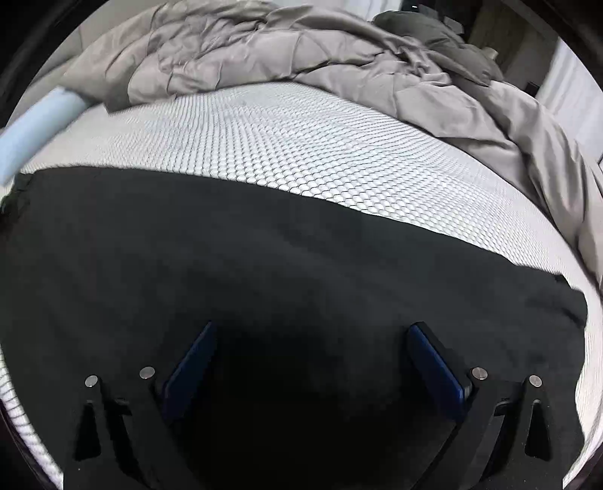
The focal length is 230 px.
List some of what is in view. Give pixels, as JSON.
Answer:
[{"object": "crumpled grey-brown duvet", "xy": [301, 52]}]

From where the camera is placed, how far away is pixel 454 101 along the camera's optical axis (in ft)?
1.195

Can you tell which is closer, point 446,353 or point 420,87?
point 446,353

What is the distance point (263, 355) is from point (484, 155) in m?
0.564

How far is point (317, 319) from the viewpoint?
114 millimetres

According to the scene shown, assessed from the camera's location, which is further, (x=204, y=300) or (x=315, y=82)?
(x=315, y=82)

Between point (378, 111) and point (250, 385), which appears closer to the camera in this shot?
point (250, 385)

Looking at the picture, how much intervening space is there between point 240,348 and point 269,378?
20 millimetres

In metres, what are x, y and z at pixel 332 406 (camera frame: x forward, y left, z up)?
(0.087, -0.011, -0.069)

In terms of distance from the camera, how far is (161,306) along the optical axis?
10.6cm

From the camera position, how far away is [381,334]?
11.2 centimetres

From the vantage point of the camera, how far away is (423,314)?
123 millimetres

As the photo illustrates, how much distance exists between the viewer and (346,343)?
0.352ft

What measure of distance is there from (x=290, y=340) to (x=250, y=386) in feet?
0.098

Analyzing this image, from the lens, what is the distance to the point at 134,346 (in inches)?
3.48

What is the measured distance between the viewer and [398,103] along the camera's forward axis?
396mm

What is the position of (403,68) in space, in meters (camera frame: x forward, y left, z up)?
(0.392, -0.235, 0.455)

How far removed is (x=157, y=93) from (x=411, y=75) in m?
0.598
